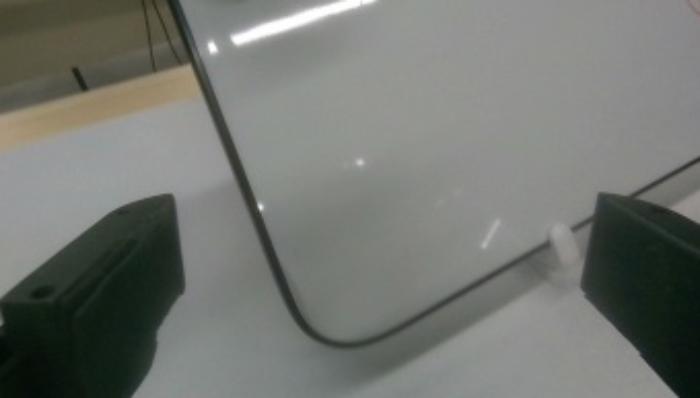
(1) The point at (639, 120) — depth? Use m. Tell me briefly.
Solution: Depth: 0.240 m.
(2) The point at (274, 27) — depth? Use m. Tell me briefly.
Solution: Depth: 0.168 m.
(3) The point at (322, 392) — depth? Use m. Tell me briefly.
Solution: Depth: 0.205 m.
